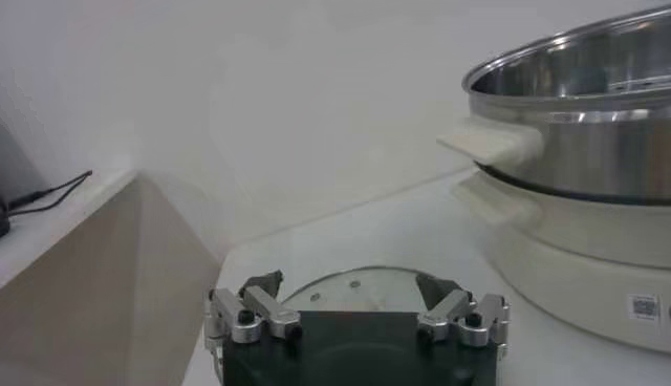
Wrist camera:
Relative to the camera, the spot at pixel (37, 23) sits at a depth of 48.9 cm.
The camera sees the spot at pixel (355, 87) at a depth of 56.9 cm.
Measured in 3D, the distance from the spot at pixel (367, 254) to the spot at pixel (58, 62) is 54.6 cm.
